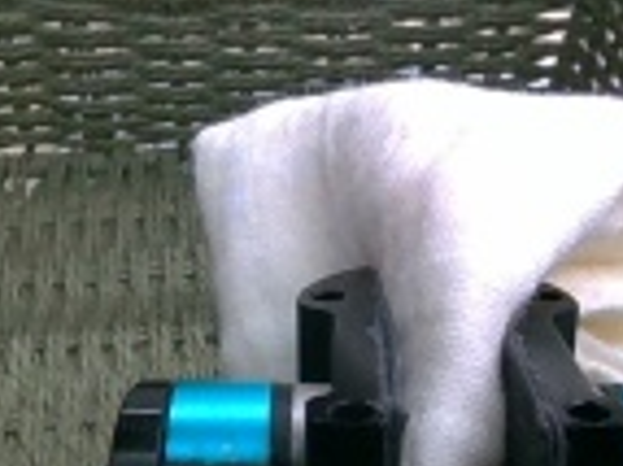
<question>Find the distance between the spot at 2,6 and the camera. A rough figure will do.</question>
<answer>30 centimeters</answer>
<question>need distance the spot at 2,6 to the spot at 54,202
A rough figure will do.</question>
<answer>6 centimeters</answer>
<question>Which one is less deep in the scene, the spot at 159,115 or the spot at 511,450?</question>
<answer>the spot at 511,450</answer>
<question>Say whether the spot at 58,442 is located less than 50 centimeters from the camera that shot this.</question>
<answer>yes</answer>
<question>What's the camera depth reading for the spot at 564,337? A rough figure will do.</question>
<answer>10 centimeters</answer>
